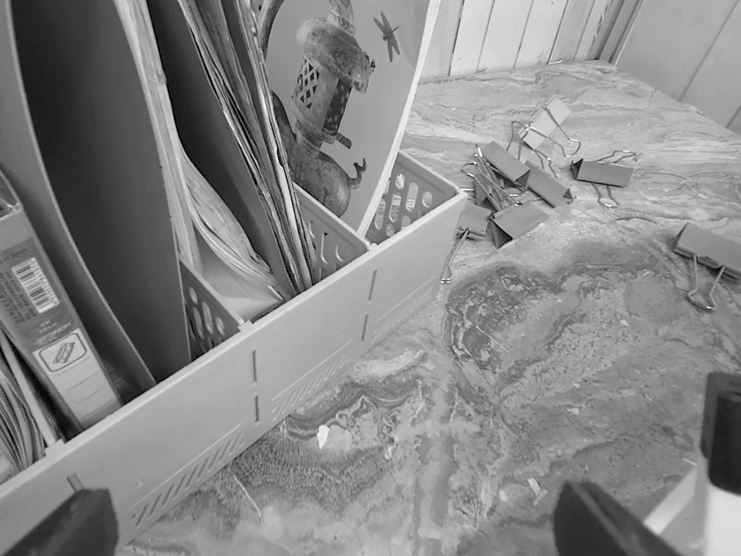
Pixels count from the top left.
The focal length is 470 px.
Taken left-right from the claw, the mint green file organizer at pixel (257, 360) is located 36 mm to the left.
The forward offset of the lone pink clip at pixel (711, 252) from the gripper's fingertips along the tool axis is 280 mm.
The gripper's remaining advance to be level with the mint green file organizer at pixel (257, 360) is 107 mm.
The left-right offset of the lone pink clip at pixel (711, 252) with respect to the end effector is 314 mm to the right.
